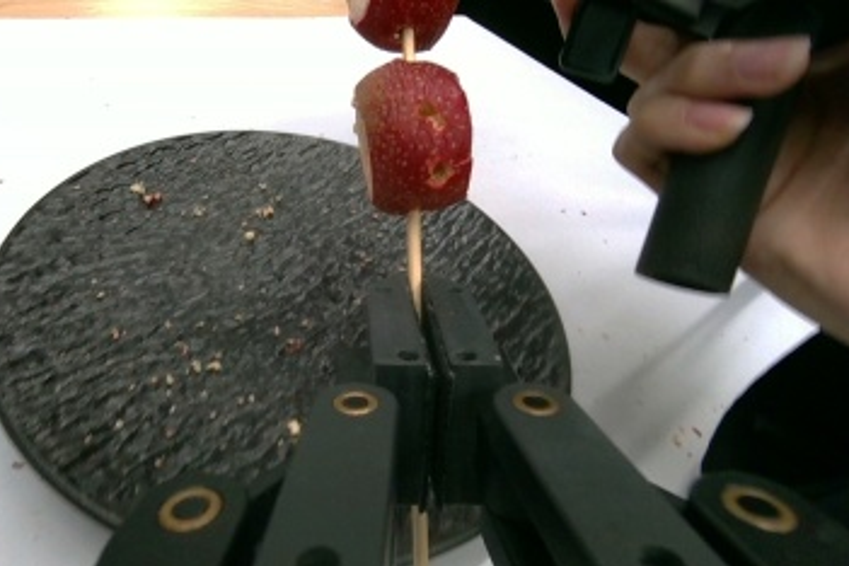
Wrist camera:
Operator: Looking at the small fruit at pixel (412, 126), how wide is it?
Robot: Around 21 millimetres
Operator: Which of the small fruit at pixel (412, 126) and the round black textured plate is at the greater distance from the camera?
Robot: The round black textured plate
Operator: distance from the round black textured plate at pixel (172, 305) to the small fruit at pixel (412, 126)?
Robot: Around 130 millimetres
